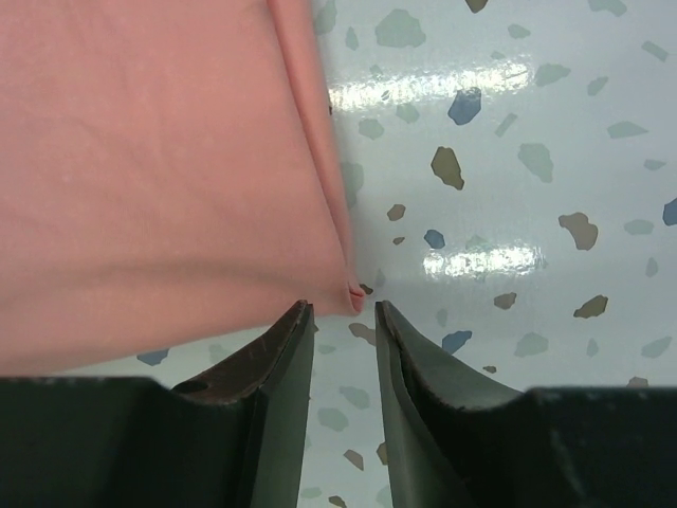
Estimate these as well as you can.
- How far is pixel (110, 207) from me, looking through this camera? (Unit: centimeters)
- Looks like 17.5 cm.
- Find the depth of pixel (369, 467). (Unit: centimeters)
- Its depth is about 21.2 cm.
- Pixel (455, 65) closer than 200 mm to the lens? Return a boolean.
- True
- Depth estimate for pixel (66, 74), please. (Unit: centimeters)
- The depth is 17.1 cm.
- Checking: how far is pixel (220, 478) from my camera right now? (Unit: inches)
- 2.1 in from the camera.
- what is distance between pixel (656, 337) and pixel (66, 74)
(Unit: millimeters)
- It comes to 279 mm.
